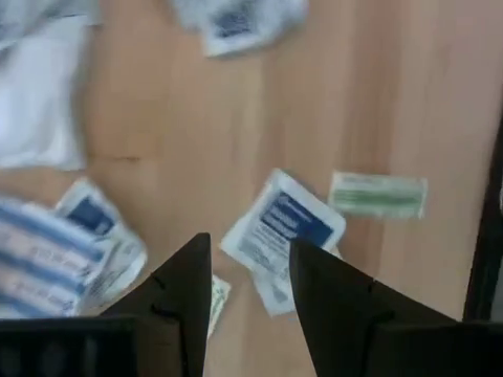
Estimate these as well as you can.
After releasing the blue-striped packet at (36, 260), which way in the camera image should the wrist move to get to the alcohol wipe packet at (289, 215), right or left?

right

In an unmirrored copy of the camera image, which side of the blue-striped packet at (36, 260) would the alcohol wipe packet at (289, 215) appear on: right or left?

right

